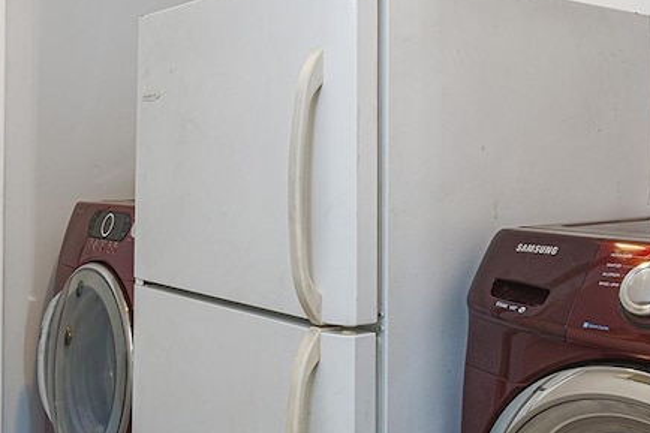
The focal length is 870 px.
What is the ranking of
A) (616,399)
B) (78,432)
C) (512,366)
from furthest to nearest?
(78,432)
(512,366)
(616,399)

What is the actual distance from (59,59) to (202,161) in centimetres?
126

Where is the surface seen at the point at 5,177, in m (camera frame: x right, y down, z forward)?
(-0.92, -0.11, 2.56)

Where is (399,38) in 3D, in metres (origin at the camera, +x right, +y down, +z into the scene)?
(0.11, -0.26, 1.29)

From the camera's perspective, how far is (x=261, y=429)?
141 centimetres

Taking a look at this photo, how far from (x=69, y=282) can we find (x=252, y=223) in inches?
44.6

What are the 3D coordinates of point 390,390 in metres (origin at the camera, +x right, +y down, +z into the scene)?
(0.10, 0.26, 1.29)

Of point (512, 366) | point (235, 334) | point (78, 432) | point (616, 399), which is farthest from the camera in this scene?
point (78, 432)

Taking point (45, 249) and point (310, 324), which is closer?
point (310, 324)

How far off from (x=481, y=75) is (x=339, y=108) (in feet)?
0.87

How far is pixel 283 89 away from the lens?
53.2 inches

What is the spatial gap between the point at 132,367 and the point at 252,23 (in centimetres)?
93

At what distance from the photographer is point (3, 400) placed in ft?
8.47

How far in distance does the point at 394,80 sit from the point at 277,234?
0.30 metres

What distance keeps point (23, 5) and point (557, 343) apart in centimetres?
203

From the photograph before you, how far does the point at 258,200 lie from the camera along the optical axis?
1.41 m

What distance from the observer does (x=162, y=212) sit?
68.0 inches

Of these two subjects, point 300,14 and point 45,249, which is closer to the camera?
point 300,14

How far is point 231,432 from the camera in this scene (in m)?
1.49

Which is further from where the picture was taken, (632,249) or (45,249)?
(45,249)

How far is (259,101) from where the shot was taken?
1410 mm

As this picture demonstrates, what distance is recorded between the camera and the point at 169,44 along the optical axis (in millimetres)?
1698

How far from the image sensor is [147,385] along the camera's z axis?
1.78 m
